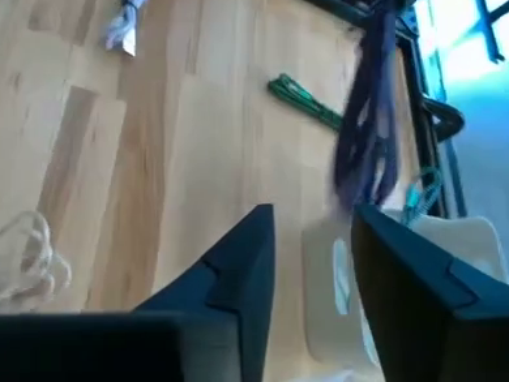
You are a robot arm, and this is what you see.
Which direction along the image's vertical axis must the gripper shift to point at the beige bin at (341, 344)? Tell me briefly. Answer: Down in the wrist-cam view.
How far forward of the tool tip is the beige bin at (341, 344), along the tool axis? Tell me briefly. Answer: 15.2 cm forward.
Relative to the hand, does the beige bin at (341, 344) fall on the left or right? Tell me briefly. Answer: My answer: right.
